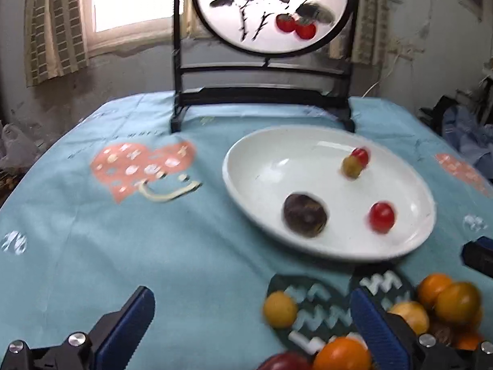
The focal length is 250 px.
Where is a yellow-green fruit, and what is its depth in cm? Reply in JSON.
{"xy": [279, 308], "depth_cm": 16.6}
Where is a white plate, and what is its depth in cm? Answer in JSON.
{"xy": [272, 164], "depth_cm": 32.5}
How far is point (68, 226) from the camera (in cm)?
22.5
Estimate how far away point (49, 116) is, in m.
0.892
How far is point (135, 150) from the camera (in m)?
0.334
